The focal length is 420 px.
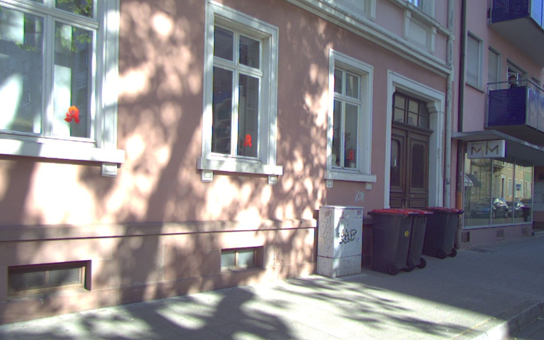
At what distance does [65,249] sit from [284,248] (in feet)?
10.4

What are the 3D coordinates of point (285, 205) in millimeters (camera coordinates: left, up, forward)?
(-206, -526, 6407)

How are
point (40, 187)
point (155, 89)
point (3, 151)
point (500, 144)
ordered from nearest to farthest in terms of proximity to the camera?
point (3, 151), point (40, 187), point (155, 89), point (500, 144)

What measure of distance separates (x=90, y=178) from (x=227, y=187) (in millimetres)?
1852

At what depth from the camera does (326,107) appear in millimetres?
7154

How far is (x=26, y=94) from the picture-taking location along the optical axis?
176 inches

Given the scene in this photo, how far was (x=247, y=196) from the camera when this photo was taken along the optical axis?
5.85 metres

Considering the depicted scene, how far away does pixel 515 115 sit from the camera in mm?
11708

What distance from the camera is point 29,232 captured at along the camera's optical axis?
3784 millimetres

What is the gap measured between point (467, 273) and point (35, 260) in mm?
6935

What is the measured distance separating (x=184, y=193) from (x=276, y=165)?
1.58m

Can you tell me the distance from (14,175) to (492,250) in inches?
410

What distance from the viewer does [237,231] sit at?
5606mm

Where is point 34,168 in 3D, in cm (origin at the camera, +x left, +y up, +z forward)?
(230, 1, 394)

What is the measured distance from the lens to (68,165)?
163 inches

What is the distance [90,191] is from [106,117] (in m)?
0.80

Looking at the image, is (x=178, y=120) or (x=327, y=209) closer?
(x=178, y=120)

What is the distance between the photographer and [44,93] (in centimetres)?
418

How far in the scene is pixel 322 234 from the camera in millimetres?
6773

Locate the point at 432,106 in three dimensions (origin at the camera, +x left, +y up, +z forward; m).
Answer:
(-3.73, 1.42, 10.21)

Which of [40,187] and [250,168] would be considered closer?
[40,187]

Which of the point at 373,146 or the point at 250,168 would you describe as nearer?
the point at 250,168

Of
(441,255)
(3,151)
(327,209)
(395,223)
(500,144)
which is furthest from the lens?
(500,144)
